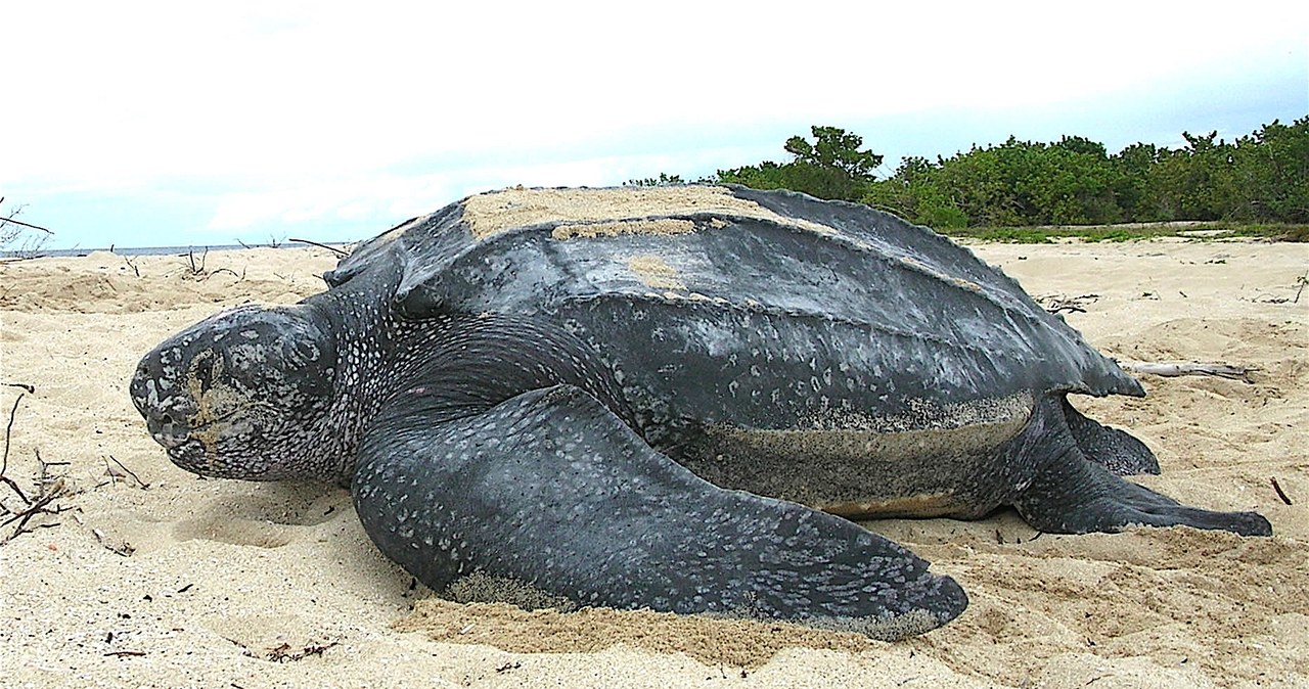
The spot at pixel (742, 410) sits 2.28 metres from the camera.
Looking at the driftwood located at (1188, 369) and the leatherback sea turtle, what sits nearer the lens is the leatherback sea turtle.
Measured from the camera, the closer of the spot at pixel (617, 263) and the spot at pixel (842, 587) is the spot at pixel (842, 587).
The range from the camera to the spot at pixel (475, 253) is 2.37 metres.
